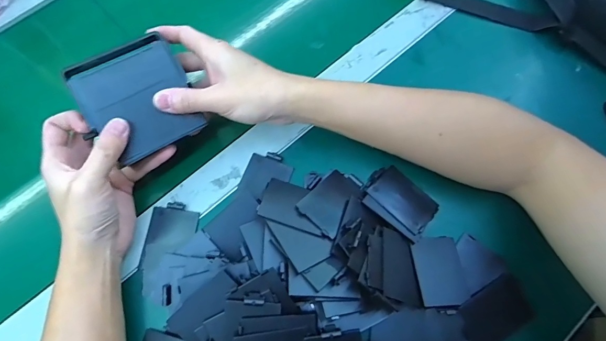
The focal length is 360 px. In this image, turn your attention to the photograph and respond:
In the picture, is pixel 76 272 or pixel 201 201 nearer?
pixel 76 272

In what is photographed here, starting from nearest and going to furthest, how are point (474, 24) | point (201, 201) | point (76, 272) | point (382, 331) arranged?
point (76, 272), point (382, 331), point (201, 201), point (474, 24)

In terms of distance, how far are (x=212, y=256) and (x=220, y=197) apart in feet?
0.208

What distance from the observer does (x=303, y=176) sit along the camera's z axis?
1.171ft

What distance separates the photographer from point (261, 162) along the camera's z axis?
0.360 meters

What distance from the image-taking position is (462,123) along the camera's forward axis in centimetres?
29.5

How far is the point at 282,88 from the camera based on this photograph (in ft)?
1.003

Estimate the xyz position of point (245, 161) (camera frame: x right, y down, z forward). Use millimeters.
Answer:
(-58, -9, 364)

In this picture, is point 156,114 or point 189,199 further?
point 189,199

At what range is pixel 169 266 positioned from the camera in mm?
313

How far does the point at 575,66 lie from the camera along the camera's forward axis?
397mm

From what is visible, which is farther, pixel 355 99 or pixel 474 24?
pixel 474 24

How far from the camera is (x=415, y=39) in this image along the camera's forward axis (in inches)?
15.94

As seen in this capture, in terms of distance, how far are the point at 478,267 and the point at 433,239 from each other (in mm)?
47

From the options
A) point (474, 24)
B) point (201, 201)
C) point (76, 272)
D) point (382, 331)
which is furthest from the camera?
point (474, 24)

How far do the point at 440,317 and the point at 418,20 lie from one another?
1.050 feet

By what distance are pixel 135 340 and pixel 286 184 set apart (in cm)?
18.9

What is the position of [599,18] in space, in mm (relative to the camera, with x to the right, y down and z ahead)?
(327, -168, 396)

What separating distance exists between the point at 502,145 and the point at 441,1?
224 millimetres

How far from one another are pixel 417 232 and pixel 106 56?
32.4cm

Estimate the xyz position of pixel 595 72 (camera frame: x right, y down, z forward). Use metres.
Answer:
(0.320, -0.108, 0.393)

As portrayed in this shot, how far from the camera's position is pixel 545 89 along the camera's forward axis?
0.396 meters

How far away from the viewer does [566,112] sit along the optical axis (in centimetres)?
39.2
